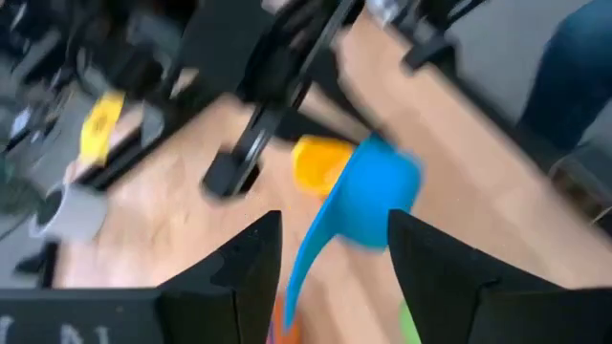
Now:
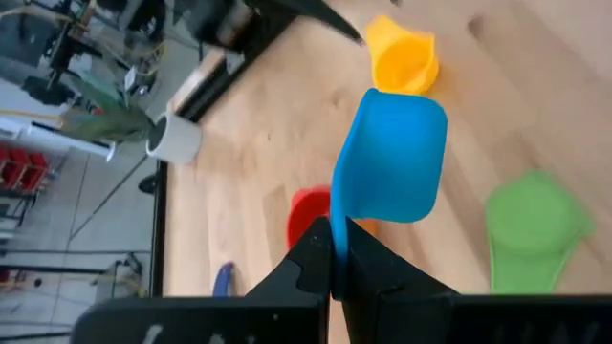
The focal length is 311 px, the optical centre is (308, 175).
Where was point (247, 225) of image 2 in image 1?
hidden
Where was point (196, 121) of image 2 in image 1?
[104, 190]
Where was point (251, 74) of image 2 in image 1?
[168, 147]
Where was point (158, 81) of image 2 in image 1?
[57, 130]
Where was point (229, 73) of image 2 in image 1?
[143, 145]
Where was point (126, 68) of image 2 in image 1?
[16, 108]
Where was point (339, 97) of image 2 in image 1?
[261, 186]
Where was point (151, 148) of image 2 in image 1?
[39, 225]
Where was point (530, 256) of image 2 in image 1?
out of view
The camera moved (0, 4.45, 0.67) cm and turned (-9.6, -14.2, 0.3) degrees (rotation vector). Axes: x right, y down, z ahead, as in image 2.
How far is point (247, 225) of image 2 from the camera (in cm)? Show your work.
Match in image 1: hidden, so can't triangulate
Estimated depth ≈ 47.0 cm
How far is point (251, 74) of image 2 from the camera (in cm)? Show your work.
Match in image 1: (168, 147)
Lens distortion: small
With the camera's turn undone = (168, 147) rotated by (9.6, 14.2, -0.3) degrees = (250, 98)
Disparity in y = 98 - 74 = 24 px
Pixels from centre = 98 - 175 = -77 px
Depth = (focal length × move down - pixels from centre × move ahead) / disparity = (311 × 4.45 - (-77) × 0.67) / 24 = (1383.95 - (-51.59)) / 24 = 1435.54 / 24 = 59.8 cm
